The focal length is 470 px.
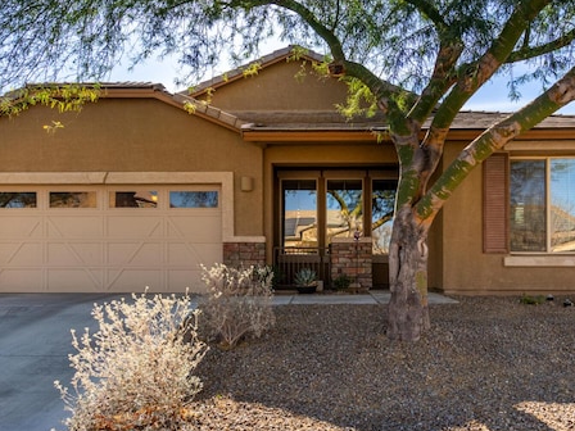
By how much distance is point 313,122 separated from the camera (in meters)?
11.0

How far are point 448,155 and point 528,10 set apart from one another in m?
4.11

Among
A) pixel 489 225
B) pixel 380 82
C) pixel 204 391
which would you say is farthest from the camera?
pixel 489 225

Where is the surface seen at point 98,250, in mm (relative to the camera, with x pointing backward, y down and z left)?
(-10412, 762, 4067)

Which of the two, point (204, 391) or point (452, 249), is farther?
point (452, 249)

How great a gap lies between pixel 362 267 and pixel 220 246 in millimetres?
3061

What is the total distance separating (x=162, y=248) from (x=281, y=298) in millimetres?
2901

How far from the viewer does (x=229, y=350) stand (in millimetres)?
6027

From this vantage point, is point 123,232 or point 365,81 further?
point 123,232

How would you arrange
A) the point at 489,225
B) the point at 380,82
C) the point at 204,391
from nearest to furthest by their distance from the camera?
the point at 204,391
the point at 380,82
the point at 489,225

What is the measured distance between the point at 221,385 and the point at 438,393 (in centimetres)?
226

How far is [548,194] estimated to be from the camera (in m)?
9.49

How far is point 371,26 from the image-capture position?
7271 mm

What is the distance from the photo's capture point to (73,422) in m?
3.92

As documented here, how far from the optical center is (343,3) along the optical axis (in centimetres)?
751

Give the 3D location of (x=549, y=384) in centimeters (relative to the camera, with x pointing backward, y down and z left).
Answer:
(-500, 182, -283)

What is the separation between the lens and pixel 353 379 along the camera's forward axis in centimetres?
513

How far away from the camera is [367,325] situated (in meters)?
6.79

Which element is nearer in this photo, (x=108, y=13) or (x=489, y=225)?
(x=108, y=13)

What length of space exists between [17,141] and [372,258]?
8.19 metres

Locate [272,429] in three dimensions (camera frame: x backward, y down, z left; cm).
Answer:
(-417, 188, 13)

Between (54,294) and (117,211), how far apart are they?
218 cm

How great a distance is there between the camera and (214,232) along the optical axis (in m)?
10.2
